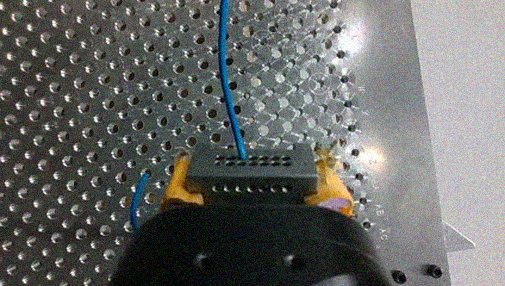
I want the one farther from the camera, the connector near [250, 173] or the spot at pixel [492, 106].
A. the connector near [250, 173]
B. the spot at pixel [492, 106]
B
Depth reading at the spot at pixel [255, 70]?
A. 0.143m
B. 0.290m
B
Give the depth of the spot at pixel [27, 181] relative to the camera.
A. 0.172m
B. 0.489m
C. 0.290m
C
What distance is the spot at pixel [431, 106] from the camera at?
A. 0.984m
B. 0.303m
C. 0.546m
B
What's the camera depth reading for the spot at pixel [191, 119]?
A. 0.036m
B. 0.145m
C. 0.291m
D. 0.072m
C
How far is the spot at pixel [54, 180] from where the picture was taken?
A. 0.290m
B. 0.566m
A
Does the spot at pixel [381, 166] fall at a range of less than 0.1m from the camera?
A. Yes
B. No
B
